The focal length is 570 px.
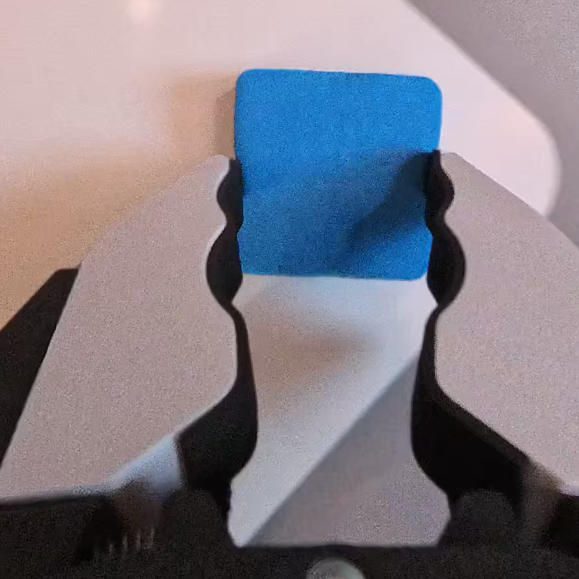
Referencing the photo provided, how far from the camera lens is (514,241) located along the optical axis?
0.096 meters

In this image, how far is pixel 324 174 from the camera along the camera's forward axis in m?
0.132

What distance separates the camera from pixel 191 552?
0.058 meters

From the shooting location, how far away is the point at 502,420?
70 mm
